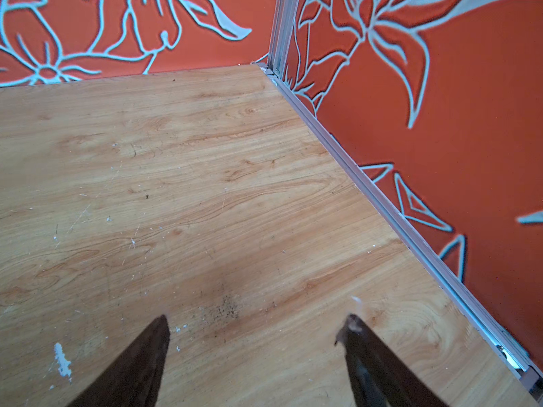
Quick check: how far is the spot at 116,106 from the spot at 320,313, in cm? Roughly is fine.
Somewhere around 41 cm.
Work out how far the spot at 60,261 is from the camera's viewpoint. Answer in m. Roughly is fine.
The camera is 0.22 m from the spot at 60,261.
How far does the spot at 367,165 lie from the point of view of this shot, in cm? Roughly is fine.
About 44 cm.
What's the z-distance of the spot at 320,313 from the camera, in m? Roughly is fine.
I'd estimate 0.24 m.
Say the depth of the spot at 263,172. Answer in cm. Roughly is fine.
Its depth is about 34 cm.
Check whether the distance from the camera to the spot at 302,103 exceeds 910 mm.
No
